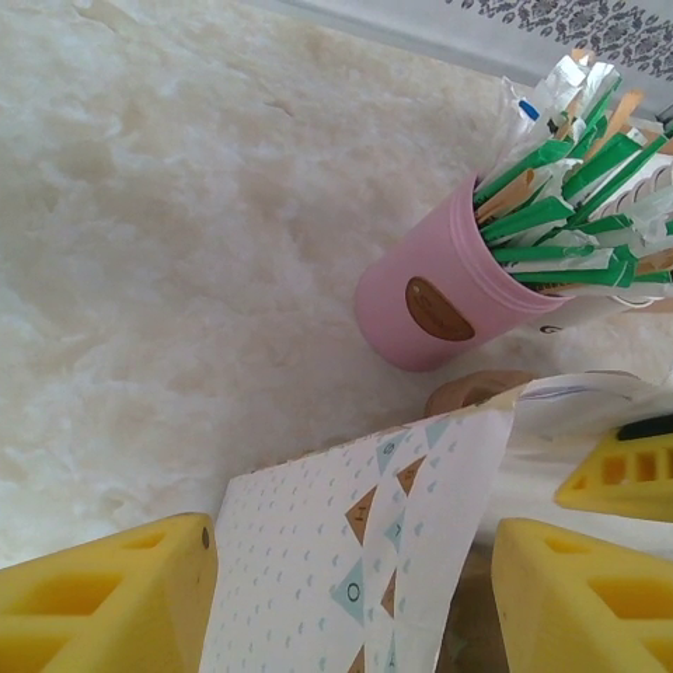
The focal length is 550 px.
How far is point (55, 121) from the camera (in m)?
0.396
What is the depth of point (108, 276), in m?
0.376
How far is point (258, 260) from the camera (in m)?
0.431
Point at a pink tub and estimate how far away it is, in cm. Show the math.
Position in the image: (436, 297)
Edge pixels: (405, 237), (484, 342)
Size in pixels = √((484 − 405)² + (342 − 237)²) = 131 px
Physical size ≈ 9.3 cm
Distance = focal length × physical size / size in pixels = 550 × 9.3 / 131 = 39.0 cm
